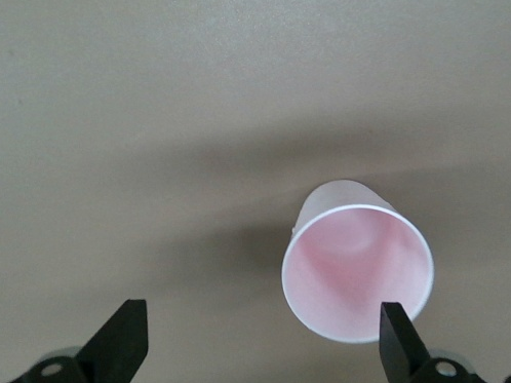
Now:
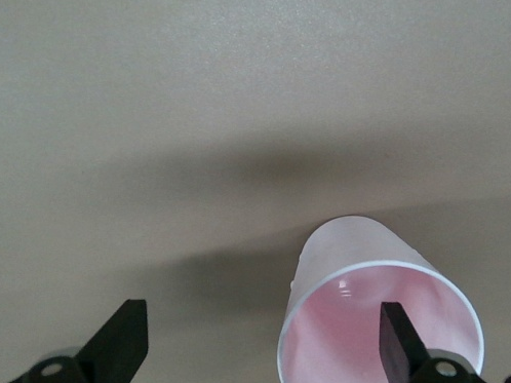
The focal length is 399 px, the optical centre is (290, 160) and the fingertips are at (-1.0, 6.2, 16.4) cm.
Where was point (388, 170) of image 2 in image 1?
[372, 144]
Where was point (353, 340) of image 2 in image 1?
[341, 275]
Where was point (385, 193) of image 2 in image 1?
[370, 162]
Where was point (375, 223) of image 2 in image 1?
[360, 185]
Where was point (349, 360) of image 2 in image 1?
[338, 290]
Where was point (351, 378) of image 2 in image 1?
[339, 302]
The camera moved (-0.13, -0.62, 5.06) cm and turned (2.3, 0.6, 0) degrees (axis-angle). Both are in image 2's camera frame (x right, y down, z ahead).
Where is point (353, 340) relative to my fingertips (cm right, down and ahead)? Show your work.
Same point in image 1: (341, 275)
Lens distortion: small
Without the rotation = (341, 275) rotated by (-2.3, -0.6, 0) degrees = (337, 292)
Disparity in y = 292 − 340 = -48 px
Pixels from centre = 292 − 160 = 132 px
Depth = (focal length × move down − pixels from centre × move ahead) / disparity = (399 × (-0.62) − 132 × 5.06) / (-48) = (-247.38 − 667.92) / (-48) = -915.3 / (-48) = 19.1 cm
Right of the camera = (x − centre x) × depth / focal length = (353 − 290) × 19.1 / 399 = 3.0 cm
Down from the camera = (y − centre y) × depth / focal length = (340 − 160) × 19.1 / 399 = 8.6 cm
From the fingertips = (right, down, depth) − fingertips = (3.0, 8.6, 19.1) − (-1.0, 6.2, 16.4) = (4.0, 2.4, 2.7) cm
Between the fingers? no
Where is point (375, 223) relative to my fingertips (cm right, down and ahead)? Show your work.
Same point in image 1: (360, 185)
Lens distortion: small
Without the rotation = (360, 185) rotated by (-2.3, -0.6, 0) degrees = (356, 201)
Disparity in y = 201 − 223 = -22 px
Pixels from centre = 201 − 160 = 41 px
Depth = (focal length × move down − pixels from centre × move ahead) / disparity = (399 × (-0.62) − 41 × 5.06) / (-22) = (-247.38 − 207.46) / (-22) = -454.84 / (-22) = 20.7 cm
Right of the camera = (x − centre x) × depth / focal length = (375 − 290) × 20.7 / 399 = 4.4 cm
Down from the camera = (y − centre y) × depth / focal length = (223 − 160) × 20.7 / 399 = 3.3 cm
From the fingertips = (right, down, depth) − fingertips = (4.4, 3.3, 20.7) − (-1.0, 6.2, 16.4) = (5.4, -2.9, 4.3) cm
Between the fingers? no
